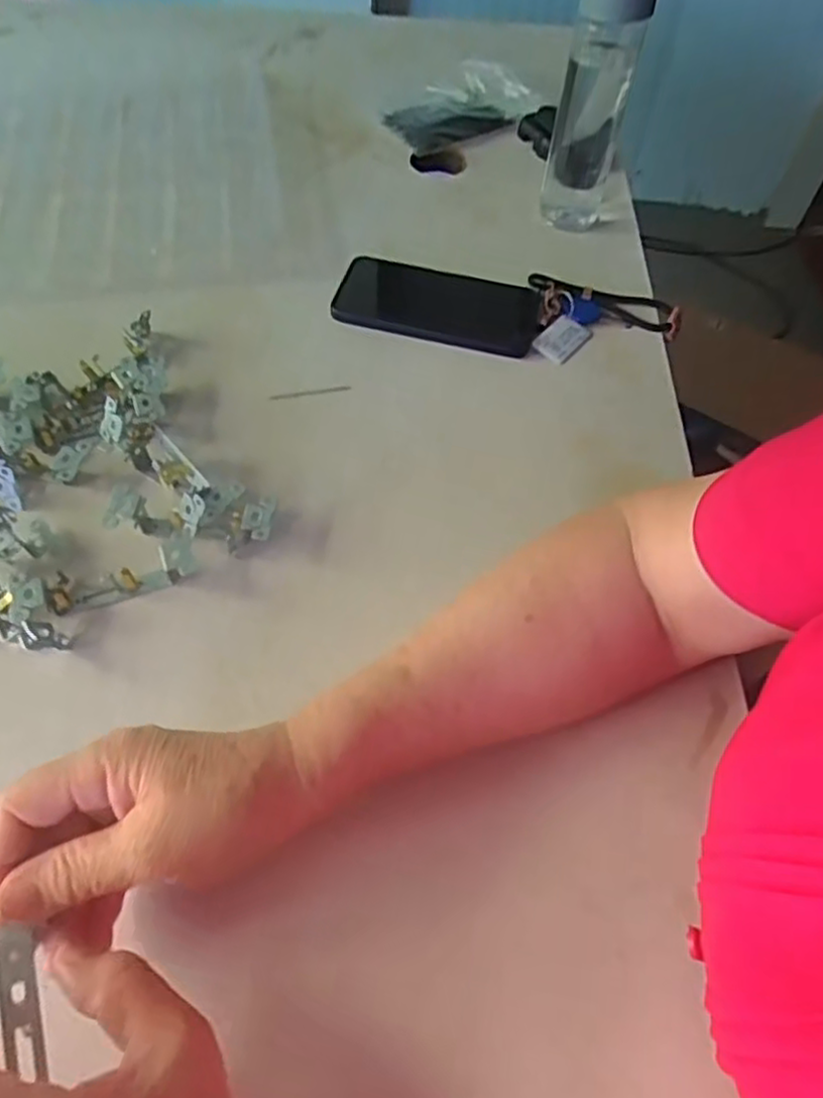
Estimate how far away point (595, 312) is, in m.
0.582
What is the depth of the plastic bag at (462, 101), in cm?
76.8
